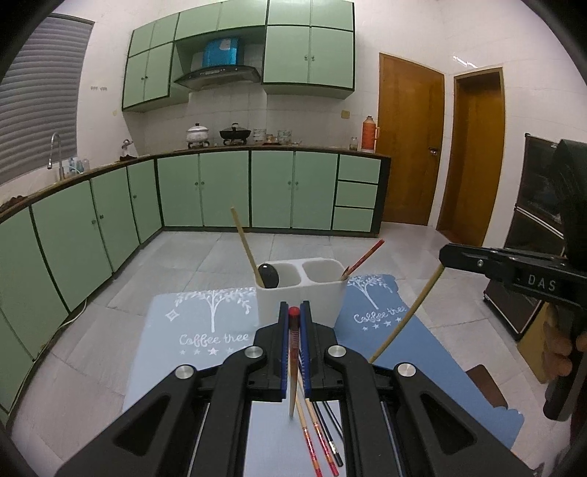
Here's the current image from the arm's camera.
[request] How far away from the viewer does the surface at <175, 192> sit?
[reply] about 1.85m
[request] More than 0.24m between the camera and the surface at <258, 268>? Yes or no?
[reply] yes
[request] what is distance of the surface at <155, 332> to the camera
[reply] about 0.35m
